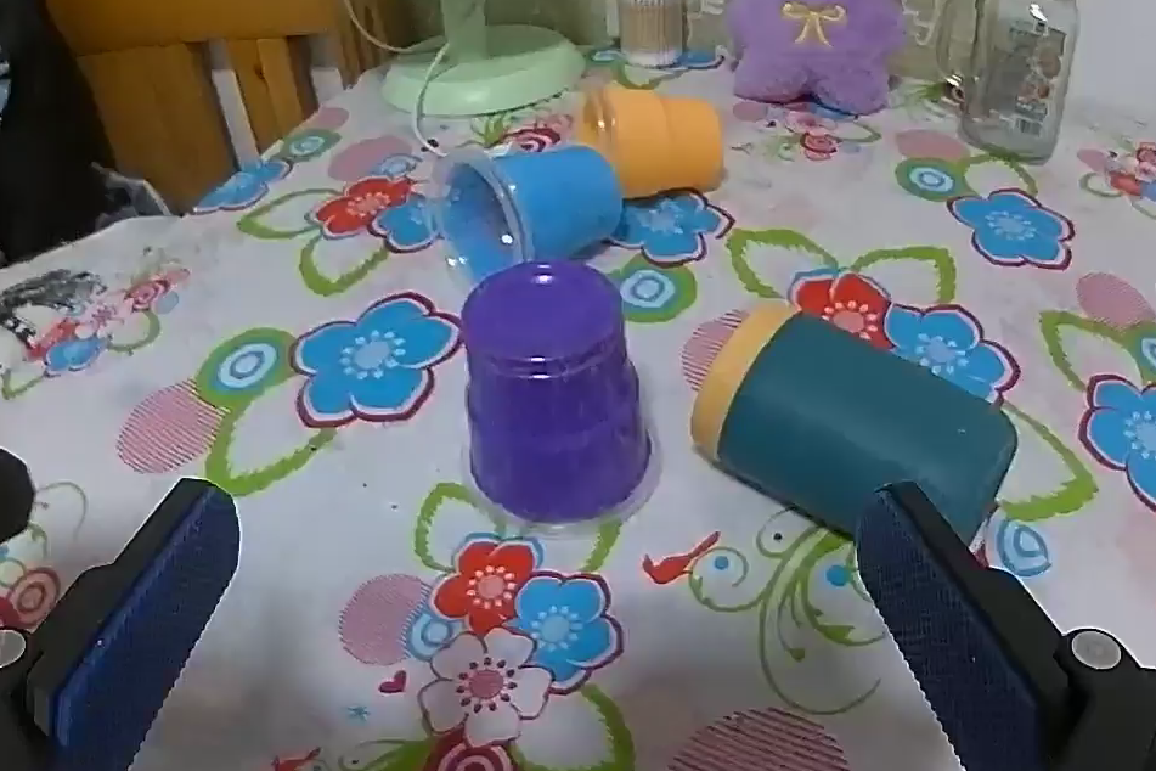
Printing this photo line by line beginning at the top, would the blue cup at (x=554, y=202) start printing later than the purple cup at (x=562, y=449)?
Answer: No.
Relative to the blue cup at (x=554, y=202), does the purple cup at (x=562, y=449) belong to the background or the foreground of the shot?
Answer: The foreground.
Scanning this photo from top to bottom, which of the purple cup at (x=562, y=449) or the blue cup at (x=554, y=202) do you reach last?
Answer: The purple cup.
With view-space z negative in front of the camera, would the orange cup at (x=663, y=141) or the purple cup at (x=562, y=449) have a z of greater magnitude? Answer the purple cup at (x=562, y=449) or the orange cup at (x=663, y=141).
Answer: The orange cup.
